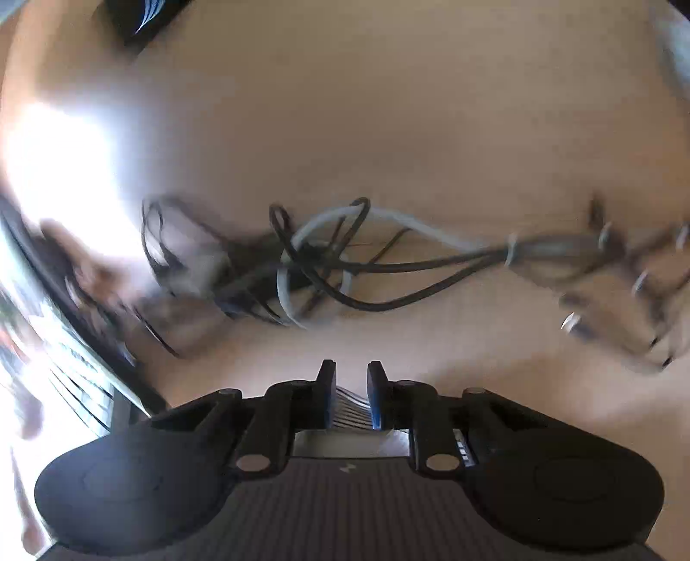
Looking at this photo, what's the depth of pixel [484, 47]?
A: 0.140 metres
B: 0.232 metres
A: 0.140 metres
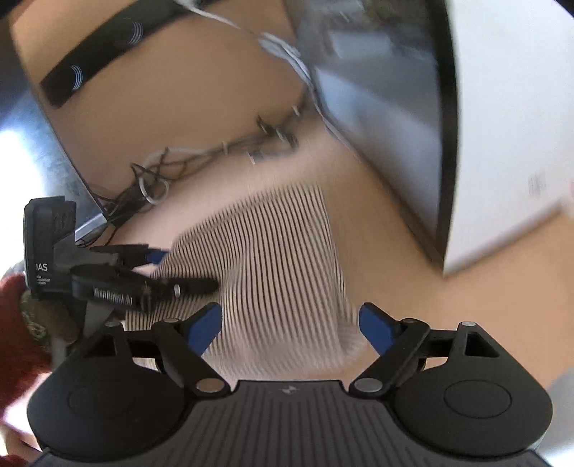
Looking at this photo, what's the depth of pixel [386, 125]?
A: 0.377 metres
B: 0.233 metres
B: 0.233 metres
